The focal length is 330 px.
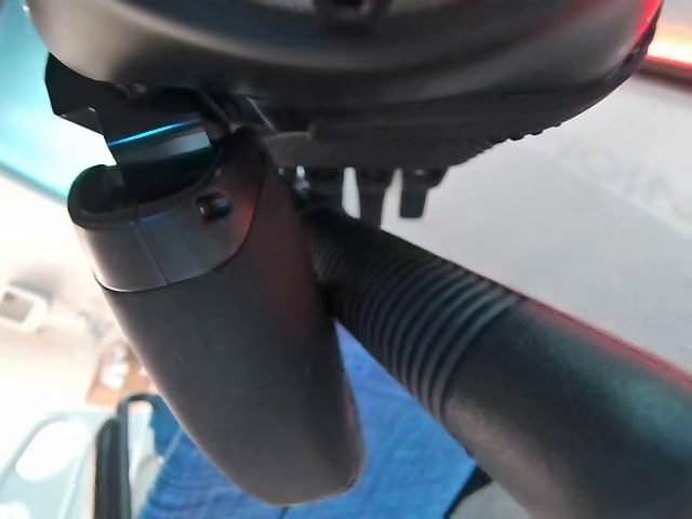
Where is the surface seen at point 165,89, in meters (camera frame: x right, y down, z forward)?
(-0.030, -0.030, 0.055)

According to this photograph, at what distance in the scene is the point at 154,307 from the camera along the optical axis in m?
0.060

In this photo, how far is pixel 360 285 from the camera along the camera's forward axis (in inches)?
2.90

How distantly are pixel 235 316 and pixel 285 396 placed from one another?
24mm

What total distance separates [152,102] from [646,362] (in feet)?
0.290

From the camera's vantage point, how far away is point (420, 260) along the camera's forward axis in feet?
0.231

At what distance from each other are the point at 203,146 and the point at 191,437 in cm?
6.4

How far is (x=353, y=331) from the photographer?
0.254 ft

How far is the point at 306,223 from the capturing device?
0.303ft

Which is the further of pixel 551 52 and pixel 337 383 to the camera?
pixel 337 383

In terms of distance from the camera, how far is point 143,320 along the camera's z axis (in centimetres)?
6.1

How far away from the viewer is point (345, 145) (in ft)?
0.235

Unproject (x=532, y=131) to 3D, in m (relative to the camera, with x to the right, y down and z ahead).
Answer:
(0.037, -0.027, 0.064)

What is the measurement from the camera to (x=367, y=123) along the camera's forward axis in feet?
0.203

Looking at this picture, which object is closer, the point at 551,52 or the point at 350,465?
the point at 551,52

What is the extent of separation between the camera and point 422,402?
0.206ft

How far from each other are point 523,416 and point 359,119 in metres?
0.056

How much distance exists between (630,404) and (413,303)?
0.034 metres

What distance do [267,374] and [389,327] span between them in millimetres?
29

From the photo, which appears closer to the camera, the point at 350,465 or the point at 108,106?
the point at 108,106

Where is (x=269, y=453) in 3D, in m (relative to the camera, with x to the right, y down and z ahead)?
(-0.018, 0.044, 0.079)
